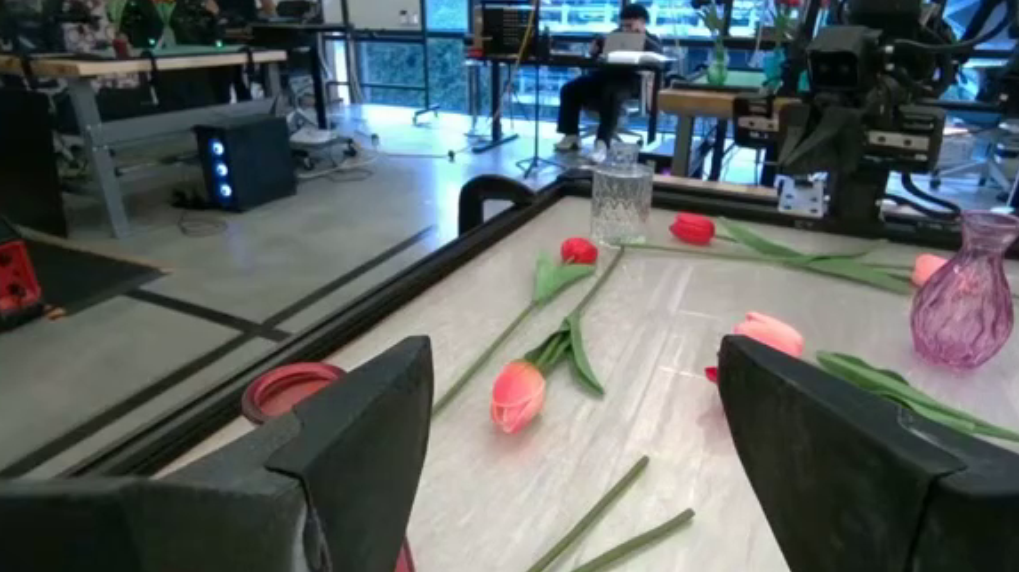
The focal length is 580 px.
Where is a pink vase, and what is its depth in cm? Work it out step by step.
Pixel: (962, 304)
Endpoints: (956, 366), (975, 212)
Size in the image = √((975 - 956)² + (366 - 212)²) = 155 px
Physical size ≈ 11.0 cm
Distance = focal length × physical size / size in the image = 580 × 11.0 / 155 = 41.2 cm
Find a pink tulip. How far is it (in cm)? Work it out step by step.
Pixel: (520, 384)
Endpoints: (492, 418), (539, 372)
Size in the image = √((539 - 492)² + (418 - 372)²) = 66 px
Physical size ≈ 4.0 cm
Distance = focal length × physical size / size in the image = 580 × 4.0 / 66 = 35.2 cm
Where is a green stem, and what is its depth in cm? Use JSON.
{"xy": [633, 473], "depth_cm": 31.5}
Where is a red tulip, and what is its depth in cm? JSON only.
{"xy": [578, 251], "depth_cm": 57.4}
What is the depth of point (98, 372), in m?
1.859
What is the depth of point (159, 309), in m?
2.266
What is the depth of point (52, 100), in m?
2.855
